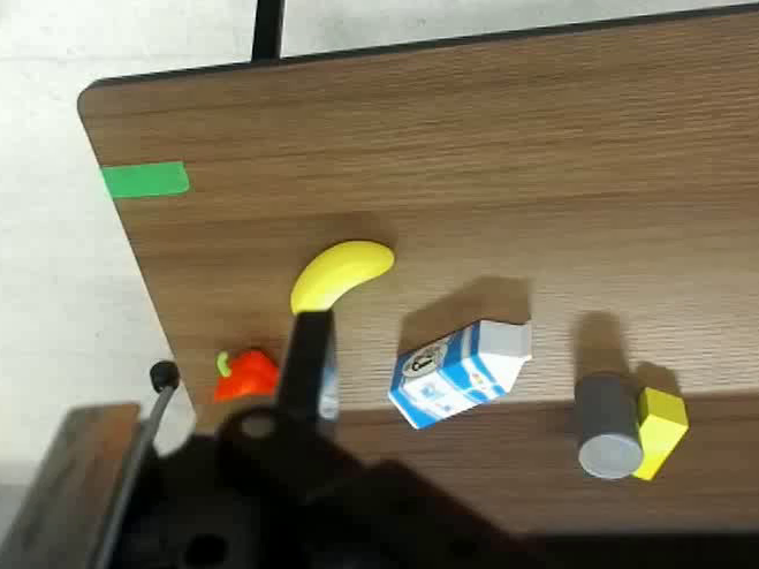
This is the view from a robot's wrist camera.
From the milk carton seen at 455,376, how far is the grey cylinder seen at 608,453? The distance from the milk carton seen at 455,376 to the grey cylinder seen at 608,453 is 11 centimetres.
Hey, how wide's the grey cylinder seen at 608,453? The physical width of the grey cylinder seen at 608,453 comes out to 4 centimetres.
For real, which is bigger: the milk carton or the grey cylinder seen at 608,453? In the comparison of the milk carton and the grey cylinder seen at 608,453, the larger is the milk carton.
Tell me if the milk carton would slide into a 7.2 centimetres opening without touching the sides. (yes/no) yes
